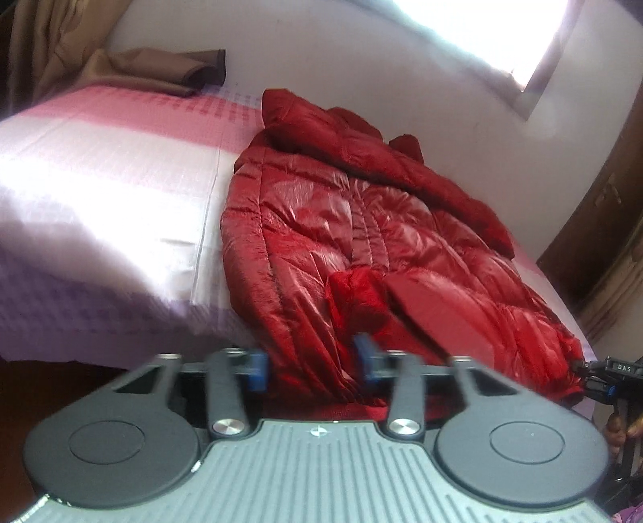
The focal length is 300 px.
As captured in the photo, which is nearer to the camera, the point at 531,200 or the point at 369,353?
the point at 369,353

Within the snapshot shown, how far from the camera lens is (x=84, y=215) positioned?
0.175 m

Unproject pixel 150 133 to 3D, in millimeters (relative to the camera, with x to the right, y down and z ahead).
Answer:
(-218, -179, 302)

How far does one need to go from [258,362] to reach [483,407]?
73 mm

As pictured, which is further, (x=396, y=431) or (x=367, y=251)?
(x=367, y=251)

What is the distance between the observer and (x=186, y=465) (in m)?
0.047

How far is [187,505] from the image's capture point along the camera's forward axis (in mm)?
38

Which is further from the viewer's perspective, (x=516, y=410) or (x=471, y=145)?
(x=471, y=145)

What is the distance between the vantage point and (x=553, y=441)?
0.152 feet

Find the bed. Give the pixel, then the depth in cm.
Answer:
(100, 193), 19.7 cm

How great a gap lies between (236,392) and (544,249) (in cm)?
130.6

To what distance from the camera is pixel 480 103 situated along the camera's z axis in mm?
683

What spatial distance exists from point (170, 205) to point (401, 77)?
71.9cm

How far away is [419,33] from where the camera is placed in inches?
22.67

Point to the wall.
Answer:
(361, 60)

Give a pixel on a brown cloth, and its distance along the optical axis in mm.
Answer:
(160, 68), 432 mm

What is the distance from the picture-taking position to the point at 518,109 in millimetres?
668

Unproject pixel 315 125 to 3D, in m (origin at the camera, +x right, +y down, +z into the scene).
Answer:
(-0.010, -0.196, 0.357)

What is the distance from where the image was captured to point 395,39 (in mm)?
588

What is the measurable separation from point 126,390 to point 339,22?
84.5 cm

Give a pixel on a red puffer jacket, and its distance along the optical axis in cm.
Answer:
(361, 250), 25.3 cm
